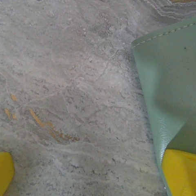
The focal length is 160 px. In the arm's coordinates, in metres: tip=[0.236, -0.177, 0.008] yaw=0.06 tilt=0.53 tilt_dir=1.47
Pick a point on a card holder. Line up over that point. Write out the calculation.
Card holder: at (179, 81)
Where the gripper would land: (85, 157)
Offset right in the picture ≈ 0.048 m
Offset up in the picture ≈ 0.043 m
Picture right, in the arm's axes = (cos(yaw), sin(yaw)) = (cos(0.06), sin(0.06)) = (0.998, 0.060)
Picture up, in the arm's axes = (-sin(yaw), cos(yaw)) = (-0.060, 0.998)
Move = offset right * picture right + offset up * picture up = 0.048 * (0.998, 0.060) + 0.043 * (-0.060, 0.998) = (0.045, 0.046) m
Goal = tip + move = (0.236, -0.177) + (0.045, 0.046) = (0.281, -0.131) m
Length of the move = sqrt(0.045^2 + 0.046^2) = 0.064 m
Already lined up (within 0.02 m)? 0.064 >= 0.02, so no
